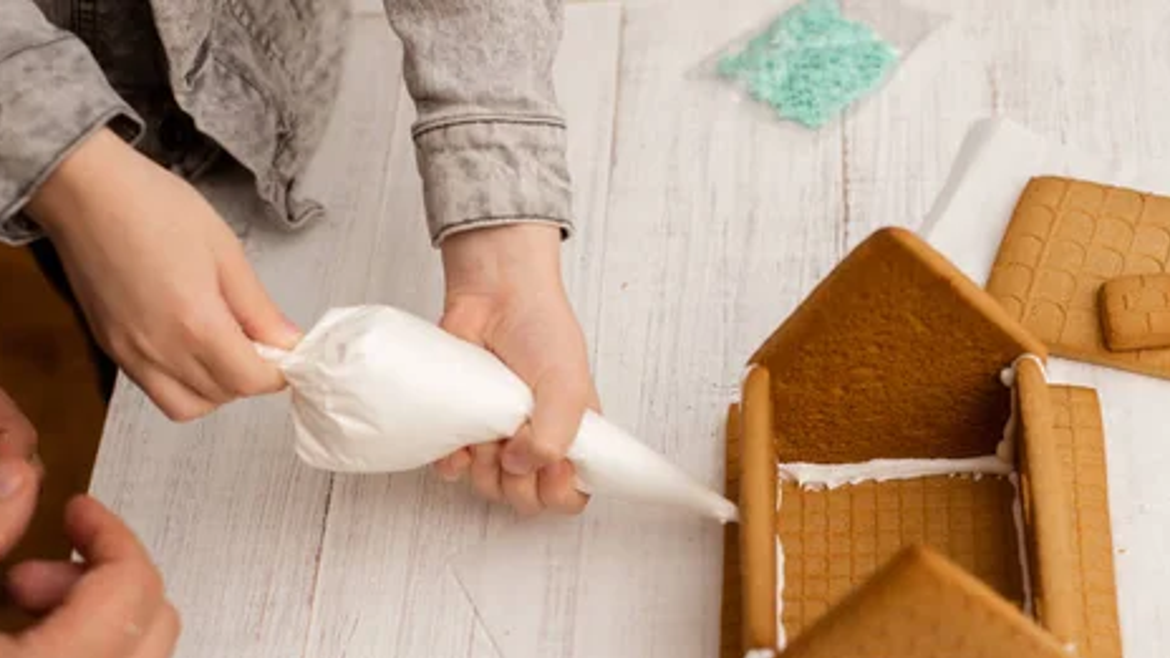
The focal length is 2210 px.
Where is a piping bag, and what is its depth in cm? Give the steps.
Position in the image: (445, 407)
Edges: (258, 351), (737, 513)
Span in the image = sqrt((737 - 258)^2 + (513 - 351)^2) = 506 px
Physical span: about 17.8 cm
Depth = focal length * physical span / span in the image = 2210 * 17.8 / 506 = 77.7 cm
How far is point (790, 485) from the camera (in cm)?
81.9
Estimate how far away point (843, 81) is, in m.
0.957
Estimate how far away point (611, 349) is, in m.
0.890
